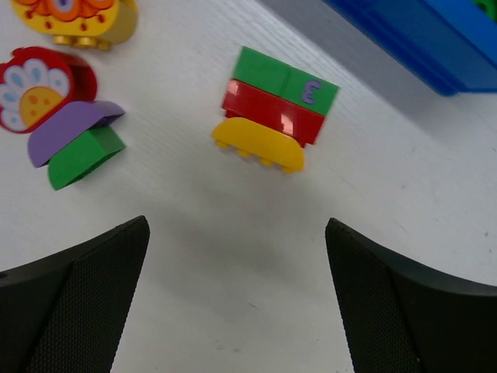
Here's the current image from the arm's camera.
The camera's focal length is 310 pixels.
Operator: Which side of the red block at [245, 101], left or right from the camera's view, is nearer to the green block at [95, 145] for a hand to reach in?
1: right 2: left
Robot: 2: left
Operator: If a visual-servo error is the yellow lego at [80, 23]'s pixel position minus the red block at [245, 101]'s, does the x part of that error point right or left?
1: right 2: left
Robot: 2: left
Operator: Starting from the middle of the photo, should the arm slide left or right to avoid the blue tray at [443, 39]?
1: left 2: right
Robot: 1: left
Operator: If someone wants to set a spoon beside the yellow lego at [80, 23] on the same side as the gripper, which side, right or left, in the camera's view should they use?
1: left 2: right
Robot: 2: right
